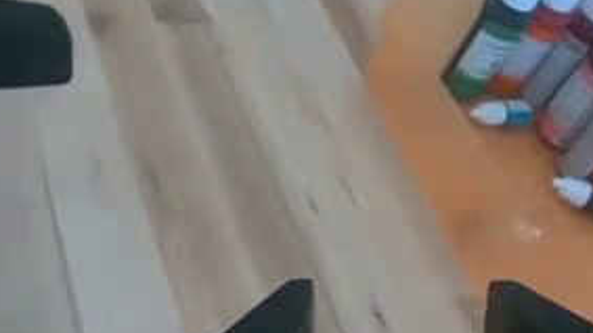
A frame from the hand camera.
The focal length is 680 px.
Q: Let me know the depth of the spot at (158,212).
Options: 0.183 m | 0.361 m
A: 0.361 m
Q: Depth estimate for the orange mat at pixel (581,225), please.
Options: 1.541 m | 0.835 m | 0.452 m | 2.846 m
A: 0.452 m
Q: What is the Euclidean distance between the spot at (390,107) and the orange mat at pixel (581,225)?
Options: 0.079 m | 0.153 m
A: 0.153 m
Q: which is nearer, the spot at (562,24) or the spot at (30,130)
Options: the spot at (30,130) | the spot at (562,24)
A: the spot at (30,130)
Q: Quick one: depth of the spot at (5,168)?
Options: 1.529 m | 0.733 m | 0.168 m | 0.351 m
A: 0.351 m
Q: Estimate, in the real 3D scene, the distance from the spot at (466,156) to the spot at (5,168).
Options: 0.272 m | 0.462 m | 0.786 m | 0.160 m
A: 0.272 m
